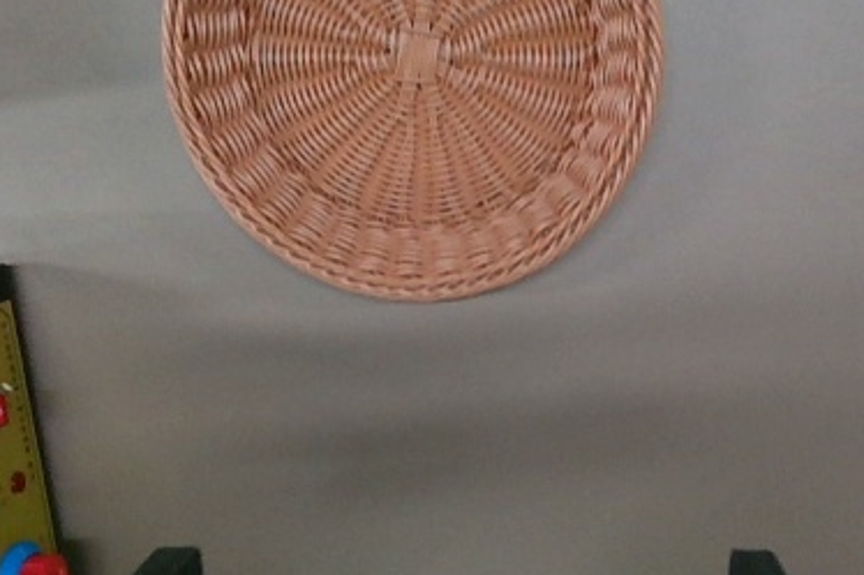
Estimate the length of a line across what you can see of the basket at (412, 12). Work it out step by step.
Actual size ≈ 28.8 cm
Opposite edges: (165, 41), (661, 41)
Apparent size = 661 - 165 = 496 px
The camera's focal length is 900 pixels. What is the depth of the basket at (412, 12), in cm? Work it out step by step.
Distance from the camera = focal length · actual size / apparent size = 900 · 28.8 / 496 = 52.3 cm
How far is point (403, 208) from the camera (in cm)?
58.4
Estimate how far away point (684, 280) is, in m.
0.616
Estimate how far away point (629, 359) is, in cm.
62.7
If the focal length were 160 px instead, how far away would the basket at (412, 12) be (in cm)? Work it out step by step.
Distance from the camera = focal length · actual size / apparent size = 160 · 28.8 / 496 = 9.3 cm
